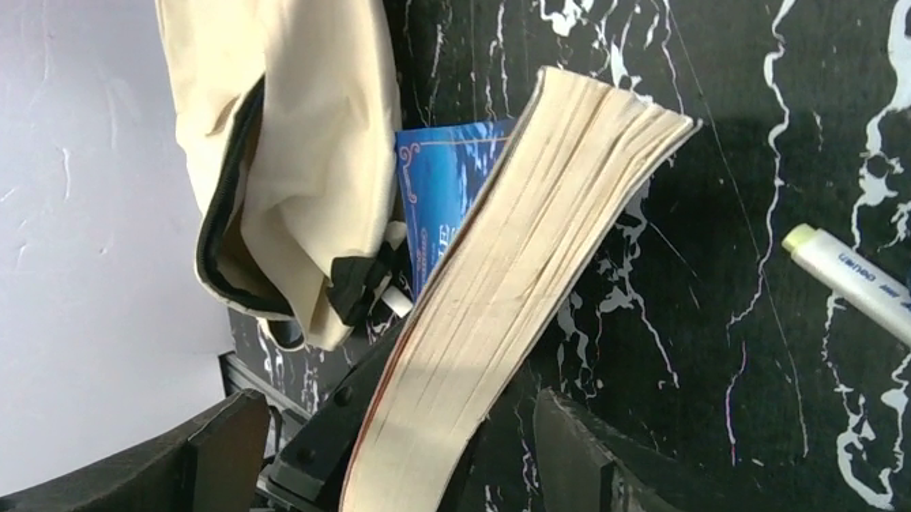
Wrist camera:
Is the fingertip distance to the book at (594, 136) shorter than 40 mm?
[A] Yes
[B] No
B
